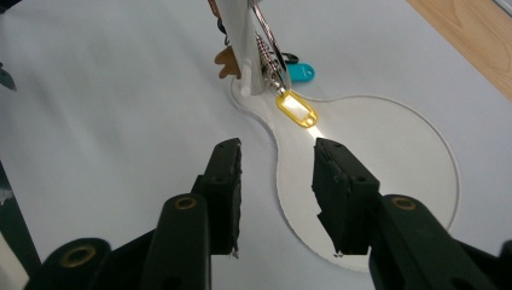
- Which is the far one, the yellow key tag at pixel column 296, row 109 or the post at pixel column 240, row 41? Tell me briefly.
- The yellow key tag.
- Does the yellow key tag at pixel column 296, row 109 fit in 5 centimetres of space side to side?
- yes
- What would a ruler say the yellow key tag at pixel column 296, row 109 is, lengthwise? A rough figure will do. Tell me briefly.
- Best guess, 5 centimetres.
